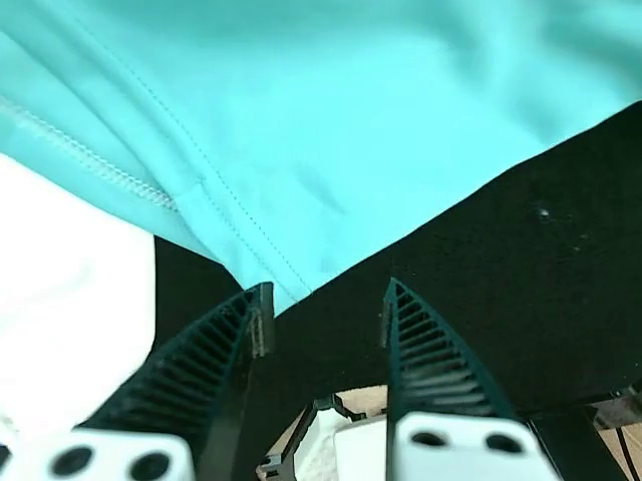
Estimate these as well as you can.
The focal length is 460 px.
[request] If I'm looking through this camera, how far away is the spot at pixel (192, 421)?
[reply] 9 cm.
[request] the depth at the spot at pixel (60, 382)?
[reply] 22 cm.
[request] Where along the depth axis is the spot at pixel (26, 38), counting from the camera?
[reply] 15 cm.
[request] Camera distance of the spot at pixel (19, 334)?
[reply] 21 cm.
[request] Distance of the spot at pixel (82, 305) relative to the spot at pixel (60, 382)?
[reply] 5 cm.
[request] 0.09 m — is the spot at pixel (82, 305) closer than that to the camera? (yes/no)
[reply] No.
